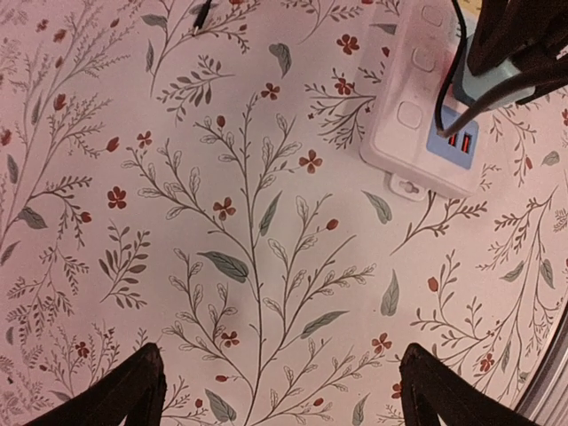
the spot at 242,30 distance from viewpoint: 193 mm
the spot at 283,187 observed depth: 190 mm
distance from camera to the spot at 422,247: 189 mm
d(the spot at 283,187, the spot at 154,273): 104 mm
